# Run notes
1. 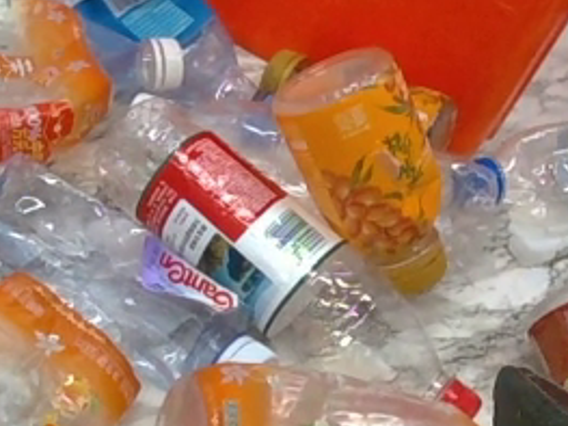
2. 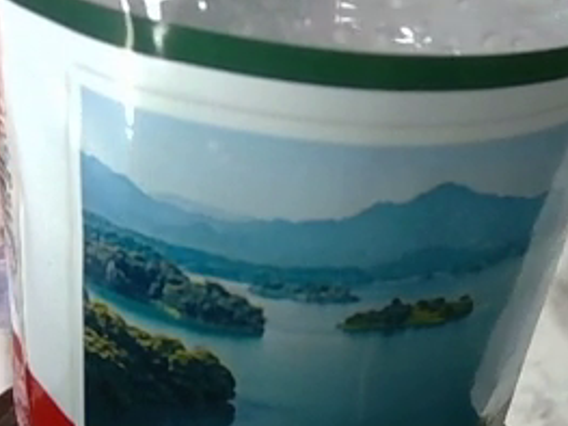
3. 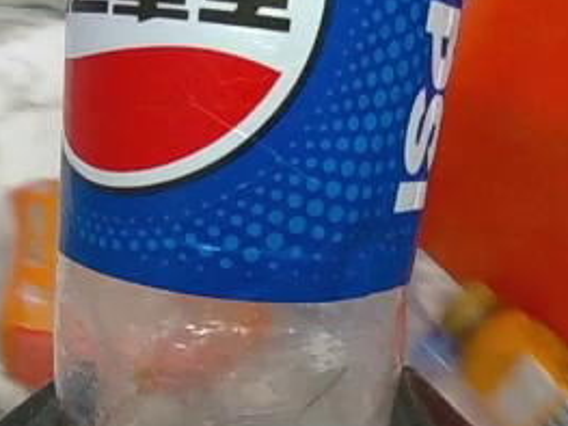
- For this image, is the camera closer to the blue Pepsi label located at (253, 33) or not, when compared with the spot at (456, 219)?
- Yes
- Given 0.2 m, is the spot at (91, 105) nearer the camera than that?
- Yes
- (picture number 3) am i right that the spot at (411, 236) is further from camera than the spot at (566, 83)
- No
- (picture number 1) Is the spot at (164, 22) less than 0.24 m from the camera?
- No
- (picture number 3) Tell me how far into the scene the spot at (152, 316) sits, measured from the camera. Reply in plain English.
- Measured from the camera, the spot at (152, 316) is 0.11 m away.
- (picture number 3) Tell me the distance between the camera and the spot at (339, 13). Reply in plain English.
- The camera's distance to the spot at (339, 13) comes out to 0.10 m.
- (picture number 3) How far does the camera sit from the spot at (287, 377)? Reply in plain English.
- The distance between the lens and the spot at (287, 377) is 0.11 m.
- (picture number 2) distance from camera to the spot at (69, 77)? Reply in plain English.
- The camera is separated from the spot at (69, 77) by 0.06 m.
